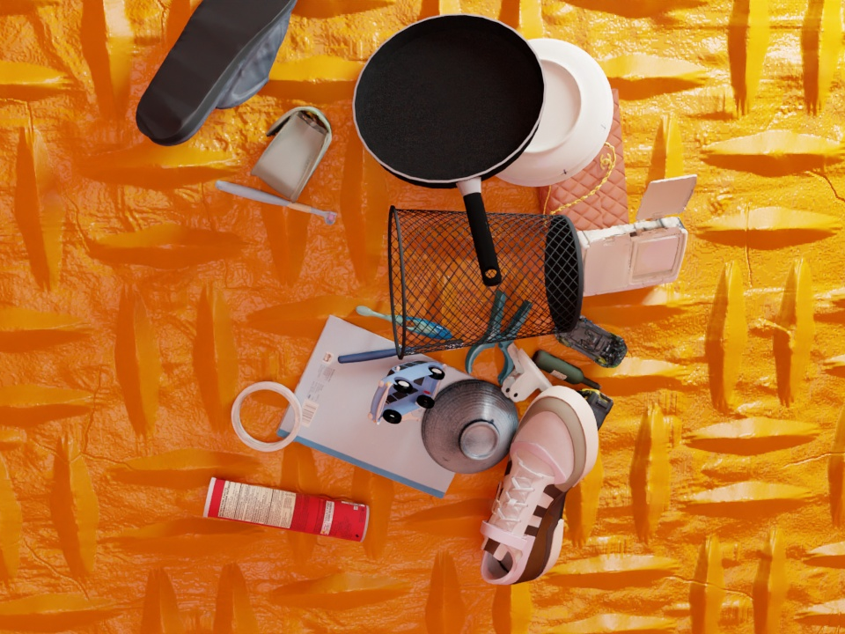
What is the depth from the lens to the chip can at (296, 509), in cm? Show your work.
Edge pixels: (206, 497), (367, 523)
Actual size across the line of sight ≈ 22.0 cm
Size in the image = √((367 − 206)² + (523 − 497)²) = 163 px
Focal length ≈ 810 px
Distance from the camera = focal length × actual size / size in the image = 810 × 22.0 / 163 = 109.3 cm
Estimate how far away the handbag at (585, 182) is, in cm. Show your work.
Edge pixels: (612, 89), (622, 223)
Actual size across the line of sight ≈ 17.0 cm
Size in the image = √((622 − 612)² + (223 − 89)²) = 134 px
Distance from the camera = focal length × actual size / size in the image = 810 × 17.0 / 134 = 102.8 cm
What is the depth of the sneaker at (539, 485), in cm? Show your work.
Edge pixels: (577, 391), (501, 585)
Actual size across the line of sight ≈ 27.3 cm
Size in the image = √((577 − 501)² + (585 − 391)²) = 208 px
Distance from the camera = focal length × actual size / size in the image = 810 × 27.3 / 208 = 106.3 cm
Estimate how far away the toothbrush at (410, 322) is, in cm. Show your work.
Edge pixels: (356, 306), (452, 337)
Actual size across the line of sight ≈ 13.3 cm
Size in the image = √((452 − 356)² + (337 − 306)²) = 101 px
Distance from the camera = focal length × actual size / size in the image = 810 × 13.3 / 101 = 106.7 cm
